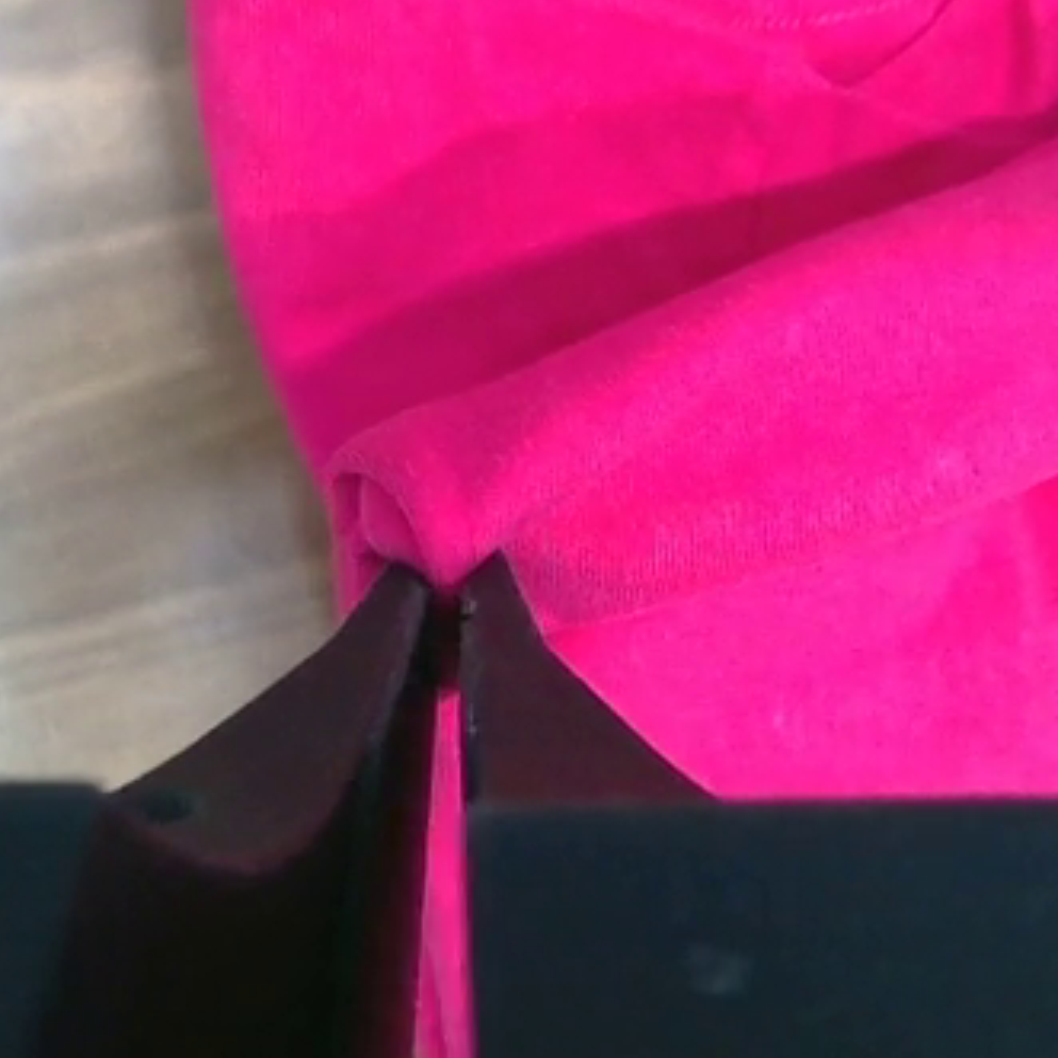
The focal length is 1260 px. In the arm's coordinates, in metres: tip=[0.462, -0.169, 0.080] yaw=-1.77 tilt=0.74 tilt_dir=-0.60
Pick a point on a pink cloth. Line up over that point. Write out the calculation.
Pink cloth: pixel (899, 260)
Where the gripper would land: (345, 463)
Offset right in the picture ≈ 0.070 m
Offset up in the picture ≈ 0.033 m
Picture right, in the arm's axes = (cos(yaw), sin(yaw)) = (cos(-1.77), sin(-1.77)) = (-0.198, -0.980)
Picture up, in the arm's axes = (-sin(yaw), cos(yaw)) = (0.980, -0.198)
Move = offset right * picture right + offset up * picture up = 0.070 * (-0.198, -0.980) + 0.033 * (0.980, -0.198) = (0.018, -0.075) m
Target = tip + move = (0.462, -0.169) + (0.018, -0.075) = (0.480, -0.244) m
Distance to move = sqrt(0.018^2 + (-0.075)^2) = 0.077 m
Lined up to begin with (within 0.02 m)? 0.077 >= 0.02, so no
